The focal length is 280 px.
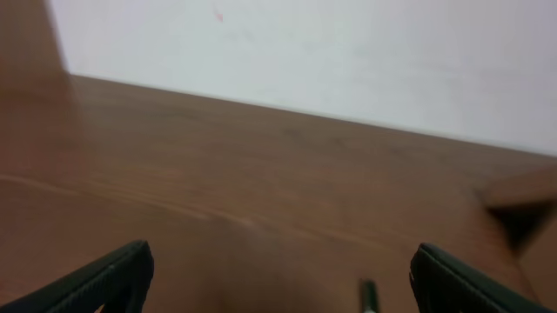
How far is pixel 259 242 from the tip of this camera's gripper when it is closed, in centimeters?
22.5

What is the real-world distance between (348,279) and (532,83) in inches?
22.36

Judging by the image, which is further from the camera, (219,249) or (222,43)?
(222,43)

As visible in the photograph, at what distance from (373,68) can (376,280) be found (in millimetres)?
430

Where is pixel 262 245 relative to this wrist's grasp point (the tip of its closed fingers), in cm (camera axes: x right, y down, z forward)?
(-1.9, 6.3, 21.2)

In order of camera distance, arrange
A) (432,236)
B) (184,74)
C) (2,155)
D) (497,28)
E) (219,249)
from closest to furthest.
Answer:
(219,249) → (432,236) → (2,155) → (497,28) → (184,74)

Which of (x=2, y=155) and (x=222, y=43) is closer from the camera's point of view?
(x=2, y=155)

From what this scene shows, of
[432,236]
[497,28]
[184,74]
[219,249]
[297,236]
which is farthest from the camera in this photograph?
[184,74]

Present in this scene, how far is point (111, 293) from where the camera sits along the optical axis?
0.075 m

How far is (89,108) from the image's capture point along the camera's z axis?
52.8 cm

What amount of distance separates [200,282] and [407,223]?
0.260 metres

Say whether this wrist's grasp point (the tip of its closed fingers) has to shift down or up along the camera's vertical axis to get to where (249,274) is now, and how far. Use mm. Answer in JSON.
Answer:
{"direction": "down", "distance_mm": 81}

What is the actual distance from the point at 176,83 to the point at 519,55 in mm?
701

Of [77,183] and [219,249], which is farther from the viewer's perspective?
[77,183]

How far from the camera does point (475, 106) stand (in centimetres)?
58.6

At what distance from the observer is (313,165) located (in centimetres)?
45.1

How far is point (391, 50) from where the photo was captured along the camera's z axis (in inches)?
21.68

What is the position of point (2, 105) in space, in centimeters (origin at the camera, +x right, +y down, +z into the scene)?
(-49.6, -9.2, 49.9)

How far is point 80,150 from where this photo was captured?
0.415 meters

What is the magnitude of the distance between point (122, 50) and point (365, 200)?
1.980 ft

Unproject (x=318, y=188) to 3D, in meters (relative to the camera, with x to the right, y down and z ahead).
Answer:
(0.055, 0.045, 0.404)

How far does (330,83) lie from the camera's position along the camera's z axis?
60.1 cm

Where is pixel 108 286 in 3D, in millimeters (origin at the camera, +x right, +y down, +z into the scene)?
(-45, 34, 73)

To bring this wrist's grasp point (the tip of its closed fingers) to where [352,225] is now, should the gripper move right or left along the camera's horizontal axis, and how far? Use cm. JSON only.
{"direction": "right", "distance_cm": 8.9}

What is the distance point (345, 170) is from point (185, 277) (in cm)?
28.1

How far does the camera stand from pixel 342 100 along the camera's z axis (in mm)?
617

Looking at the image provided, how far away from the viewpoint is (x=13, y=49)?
0.565 metres
